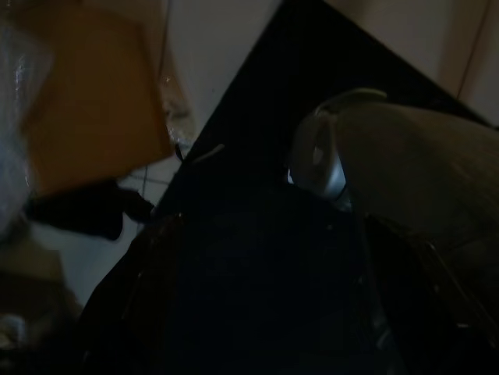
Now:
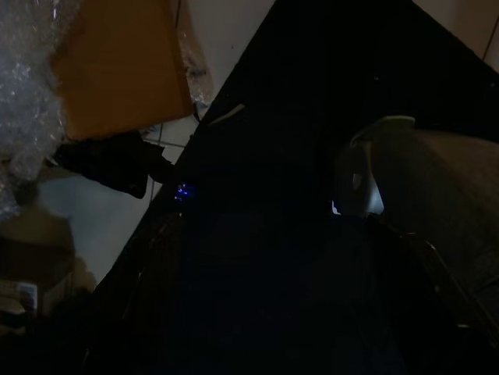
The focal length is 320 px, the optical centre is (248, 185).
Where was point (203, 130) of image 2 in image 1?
[187, 168]
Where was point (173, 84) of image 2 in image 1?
[152, 129]
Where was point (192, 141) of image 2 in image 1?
[176, 177]
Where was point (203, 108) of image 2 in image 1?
[185, 149]
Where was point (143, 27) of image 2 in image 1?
[121, 80]
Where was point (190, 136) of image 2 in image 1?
[174, 173]
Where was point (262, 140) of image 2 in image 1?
[243, 177]
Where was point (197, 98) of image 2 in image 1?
[178, 139]
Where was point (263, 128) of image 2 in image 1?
[244, 166]
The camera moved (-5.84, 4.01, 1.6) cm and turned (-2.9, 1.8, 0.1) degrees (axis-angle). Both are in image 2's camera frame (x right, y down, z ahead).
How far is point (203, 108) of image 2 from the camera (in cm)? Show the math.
In image 1: (185, 149)
Lens distortion: small
With the camera's turn undone = (185, 149) rotated by (2.9, -1.8, -0.1) degrees = (174, 132)
Shift in x = 174 - 203 = -29 px
Pixels from centre = 174 - 248 = -74 px
Depth = (focal length * move right - pixels from centre * move ahead) / shift = (320 * (-5.84) - (-74) * 1.6) / (-29) = (-1868.8 - (-118.4)) / (-29) = -1750.4 / (-29) = 60.4 cm
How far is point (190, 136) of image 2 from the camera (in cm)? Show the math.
In image 1: (174, 173)
Lens distortion: small
With the camera's turn undone = (174, 173) rotated by (2.9, -1.8, -0.1) degrees = (163, 157)
Shift in x = 163 - 190 = -27 px
Pixels from centre = 163 - 248 = -85 px
Depth = (focal length * move right - pixels from centre * move ahead) / shift = (320 * (-5.84) - (-85) * 1.6) / (-27) = (-1868.8 - (-136)) / (-27) = -1732.8 / (-27) = 64.2 cm
